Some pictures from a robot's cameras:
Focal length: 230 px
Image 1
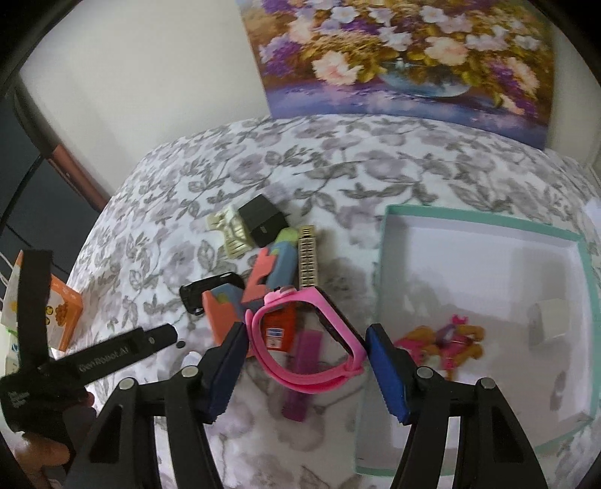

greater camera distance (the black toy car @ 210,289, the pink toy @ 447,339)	The black toy car
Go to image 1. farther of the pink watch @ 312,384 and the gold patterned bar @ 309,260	The gold patterned bar
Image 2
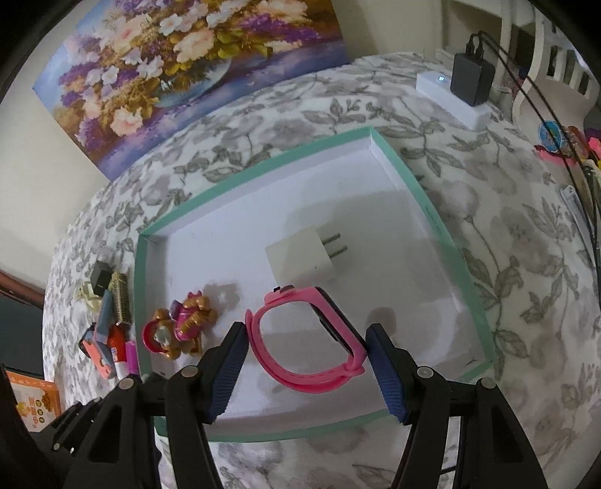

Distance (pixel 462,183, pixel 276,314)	21.8 cm
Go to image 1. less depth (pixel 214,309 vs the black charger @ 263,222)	Pixel 214,309
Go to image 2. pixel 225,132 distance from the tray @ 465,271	35.6 cm
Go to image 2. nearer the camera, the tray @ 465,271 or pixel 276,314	The tray @ 465,271
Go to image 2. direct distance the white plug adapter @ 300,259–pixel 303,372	8.7 cm
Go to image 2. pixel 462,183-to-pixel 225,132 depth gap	11.7 cm
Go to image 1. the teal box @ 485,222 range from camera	18.5 cm
